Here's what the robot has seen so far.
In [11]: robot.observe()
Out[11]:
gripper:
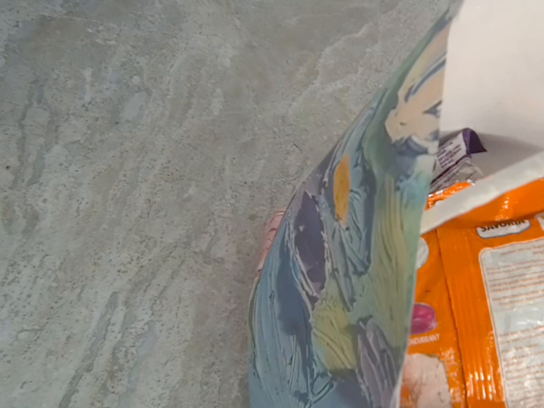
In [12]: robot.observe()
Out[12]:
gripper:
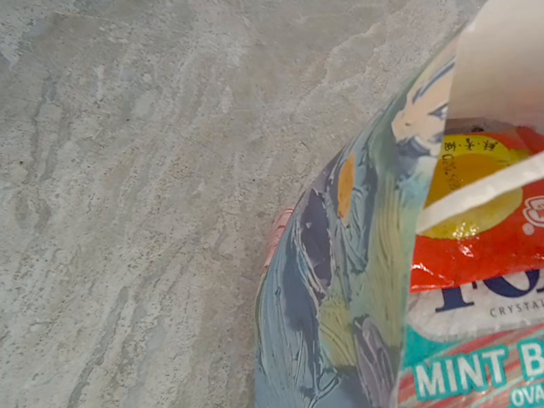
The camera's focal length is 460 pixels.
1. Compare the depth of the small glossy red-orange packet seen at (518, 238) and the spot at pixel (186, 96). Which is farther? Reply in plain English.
It's the spot at pixel (186, 96).
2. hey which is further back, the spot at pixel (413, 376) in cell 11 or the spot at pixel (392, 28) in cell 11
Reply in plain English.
The spot at pixel (392, 28) in cell 11 lies farther out.
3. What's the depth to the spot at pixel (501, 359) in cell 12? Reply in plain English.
Roughly 14.5 centimetres.
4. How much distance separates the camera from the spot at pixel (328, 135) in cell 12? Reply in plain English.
Depth: 38.5 centimetres.
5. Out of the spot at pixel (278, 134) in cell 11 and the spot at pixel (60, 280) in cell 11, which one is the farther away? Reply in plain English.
The spot at pixel (278, 134) in cell 11.
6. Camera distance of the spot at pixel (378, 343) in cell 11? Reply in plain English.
Somewhere near 10.1 centimetres.
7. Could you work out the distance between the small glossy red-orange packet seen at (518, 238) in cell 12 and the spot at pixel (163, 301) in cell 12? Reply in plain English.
It comes to 24.1 centimetres.
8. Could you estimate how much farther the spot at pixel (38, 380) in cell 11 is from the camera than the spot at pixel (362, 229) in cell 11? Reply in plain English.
The spot at pixel (38, 380) in cell 11 is 19.7 centimetres farther back.
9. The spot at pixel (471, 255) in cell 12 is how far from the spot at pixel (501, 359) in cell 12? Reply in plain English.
It comes to 3.4 centimetres.
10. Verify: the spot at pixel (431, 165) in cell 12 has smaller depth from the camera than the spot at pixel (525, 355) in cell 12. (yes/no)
yes
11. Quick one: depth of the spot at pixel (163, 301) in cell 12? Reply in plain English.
Roughly 33.1 centimetres from the viewpoint.
